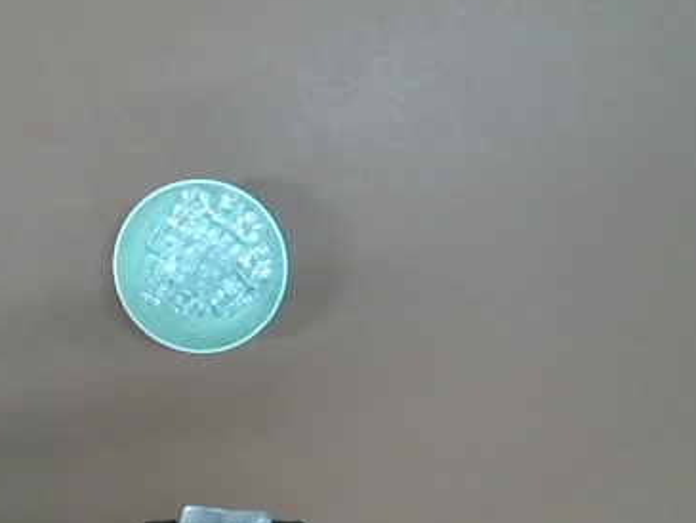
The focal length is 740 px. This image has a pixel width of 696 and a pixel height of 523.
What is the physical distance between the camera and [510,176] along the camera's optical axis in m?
0.618

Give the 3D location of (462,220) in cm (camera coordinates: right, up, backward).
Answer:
(9.2, 3.3, -61.9)

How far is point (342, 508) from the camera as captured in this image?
64.2cm

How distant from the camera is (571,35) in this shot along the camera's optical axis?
0.607 m

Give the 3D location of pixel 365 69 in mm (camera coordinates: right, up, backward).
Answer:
(12, 153, -600)

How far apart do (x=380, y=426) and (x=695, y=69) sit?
0.382m

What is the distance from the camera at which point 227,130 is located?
59.9 cm

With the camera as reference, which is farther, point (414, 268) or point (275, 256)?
point (414, 268)

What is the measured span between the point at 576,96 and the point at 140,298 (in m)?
0.383

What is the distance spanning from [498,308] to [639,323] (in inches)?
4.65

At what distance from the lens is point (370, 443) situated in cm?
63.6

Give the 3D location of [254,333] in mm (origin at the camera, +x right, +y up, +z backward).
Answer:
(-73, -56, -568)

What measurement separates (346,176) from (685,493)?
40.2 cm

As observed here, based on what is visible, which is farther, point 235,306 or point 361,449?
point 361,449

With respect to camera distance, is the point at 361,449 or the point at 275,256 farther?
the point at 361,449

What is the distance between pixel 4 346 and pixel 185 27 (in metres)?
0.309

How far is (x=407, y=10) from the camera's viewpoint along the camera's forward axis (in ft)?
1.959

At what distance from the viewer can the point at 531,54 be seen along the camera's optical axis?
607 millimetres

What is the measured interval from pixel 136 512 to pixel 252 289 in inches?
9.18

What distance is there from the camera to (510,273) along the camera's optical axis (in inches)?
24.68

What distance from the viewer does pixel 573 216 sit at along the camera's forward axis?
625 mm
